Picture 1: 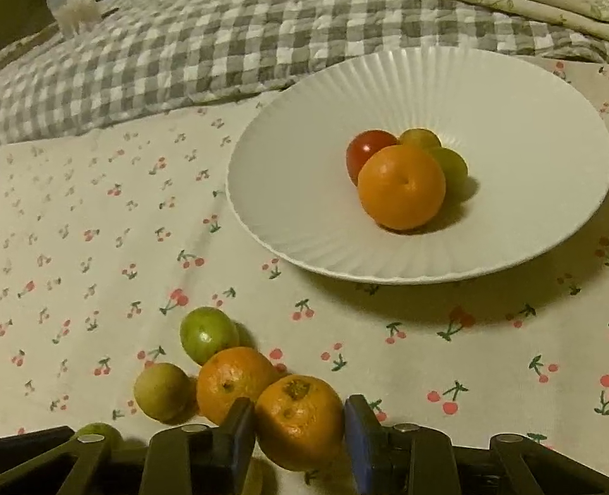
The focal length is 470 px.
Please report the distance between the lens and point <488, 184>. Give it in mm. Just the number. 253
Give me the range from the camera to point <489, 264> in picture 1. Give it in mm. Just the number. 176
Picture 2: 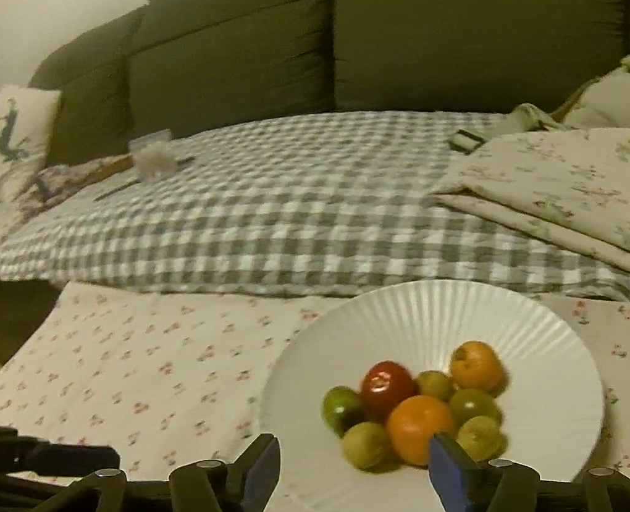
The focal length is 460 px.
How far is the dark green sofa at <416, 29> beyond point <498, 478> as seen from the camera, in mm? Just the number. 706
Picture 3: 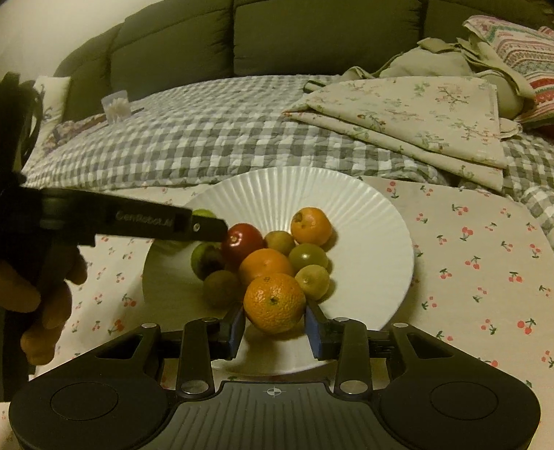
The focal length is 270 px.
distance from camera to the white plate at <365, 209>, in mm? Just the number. 231
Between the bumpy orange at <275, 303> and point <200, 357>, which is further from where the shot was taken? bumpy orange at <275, 303>
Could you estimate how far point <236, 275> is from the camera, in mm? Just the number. 200
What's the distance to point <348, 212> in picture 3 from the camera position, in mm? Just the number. 240
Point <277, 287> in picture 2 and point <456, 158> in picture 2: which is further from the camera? point <456, 158> in picture 2
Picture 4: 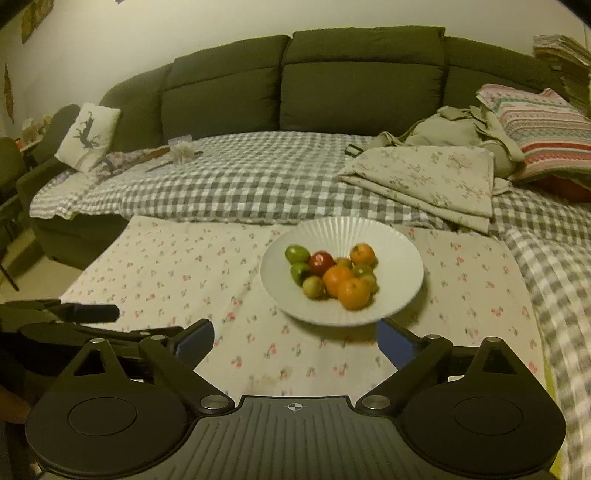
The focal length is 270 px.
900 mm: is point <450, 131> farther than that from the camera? no
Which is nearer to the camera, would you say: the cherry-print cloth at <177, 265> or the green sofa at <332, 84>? cherry-print cloth
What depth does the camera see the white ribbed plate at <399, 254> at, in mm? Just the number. 367
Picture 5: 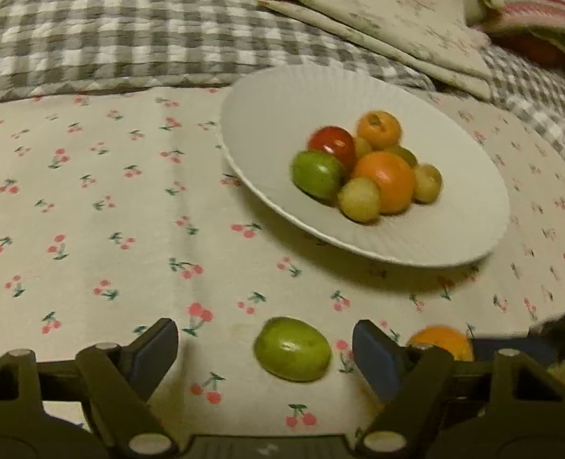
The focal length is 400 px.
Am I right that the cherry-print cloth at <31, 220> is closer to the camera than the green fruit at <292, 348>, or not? no
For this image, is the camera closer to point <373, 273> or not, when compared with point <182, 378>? no
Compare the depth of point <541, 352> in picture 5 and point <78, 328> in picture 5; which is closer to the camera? point <541, 352> in picture 5
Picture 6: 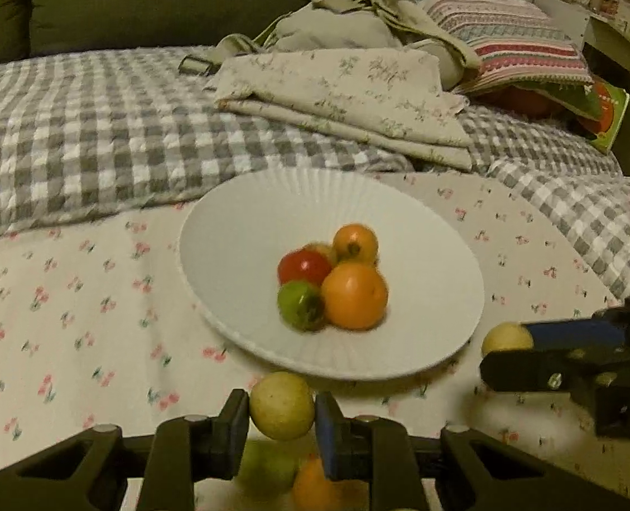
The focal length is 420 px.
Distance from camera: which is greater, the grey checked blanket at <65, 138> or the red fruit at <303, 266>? grey checked blanket
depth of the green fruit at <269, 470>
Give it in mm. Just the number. 177
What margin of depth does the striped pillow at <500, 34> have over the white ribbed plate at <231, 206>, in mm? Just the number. 256
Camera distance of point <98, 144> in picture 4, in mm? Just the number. 1037
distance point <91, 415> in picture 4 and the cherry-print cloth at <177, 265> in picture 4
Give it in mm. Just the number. 440
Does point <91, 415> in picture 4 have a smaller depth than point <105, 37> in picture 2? yes
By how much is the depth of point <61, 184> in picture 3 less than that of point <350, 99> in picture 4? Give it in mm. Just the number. 341
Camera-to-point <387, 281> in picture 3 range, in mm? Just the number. 171
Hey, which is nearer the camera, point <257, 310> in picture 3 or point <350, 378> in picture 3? point <350, 378> in picture 3
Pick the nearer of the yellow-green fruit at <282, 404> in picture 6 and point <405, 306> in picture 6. yellow-green fruit at <282, 404> in picture 6
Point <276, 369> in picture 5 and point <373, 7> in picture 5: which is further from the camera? point <373, 7> in picture 5
